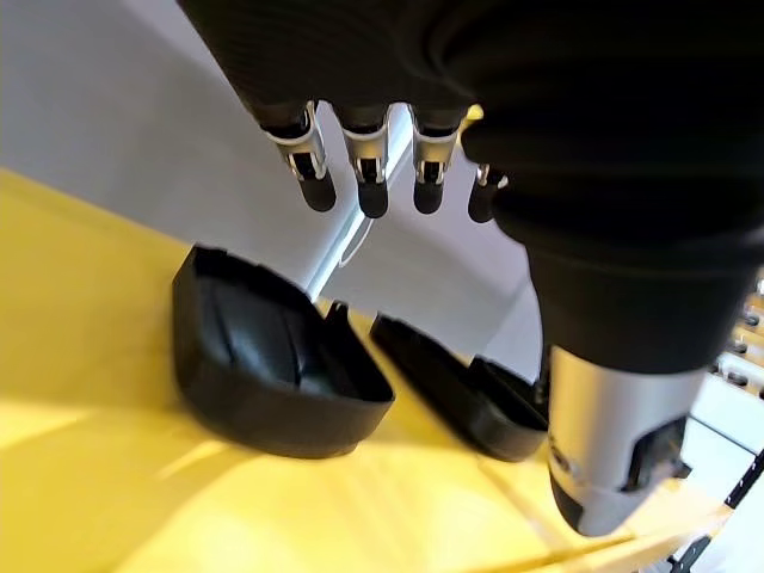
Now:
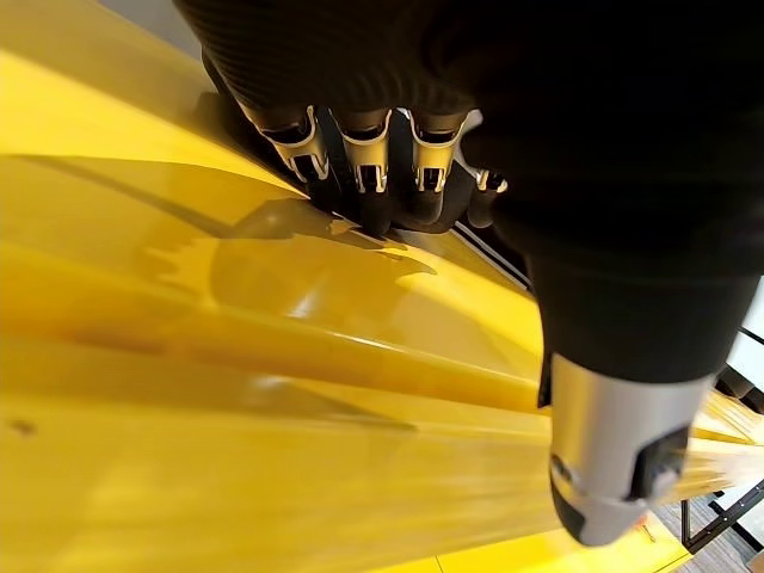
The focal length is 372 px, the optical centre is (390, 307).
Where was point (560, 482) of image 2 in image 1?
on the gripper
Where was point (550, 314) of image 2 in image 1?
on the gripper
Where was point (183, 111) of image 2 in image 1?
[170, 395]
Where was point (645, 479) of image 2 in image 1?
on the gripper
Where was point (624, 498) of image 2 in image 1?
on the gripper
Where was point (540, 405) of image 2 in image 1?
on the gripper
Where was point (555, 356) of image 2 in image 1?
on the gripper
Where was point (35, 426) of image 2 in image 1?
out of view
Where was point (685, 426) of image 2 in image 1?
on the gripper
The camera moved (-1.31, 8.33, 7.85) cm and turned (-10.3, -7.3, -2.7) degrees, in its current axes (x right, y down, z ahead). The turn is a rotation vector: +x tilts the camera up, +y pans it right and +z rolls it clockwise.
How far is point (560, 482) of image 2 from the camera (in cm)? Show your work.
In image 1: it moves with the camera, so can't triangulate
Estimated depth: about 7.9 cm
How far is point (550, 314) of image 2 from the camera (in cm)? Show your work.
In image 1: it moves with the camera, so can't triangulate
Estimated depth: about 6.4 cm
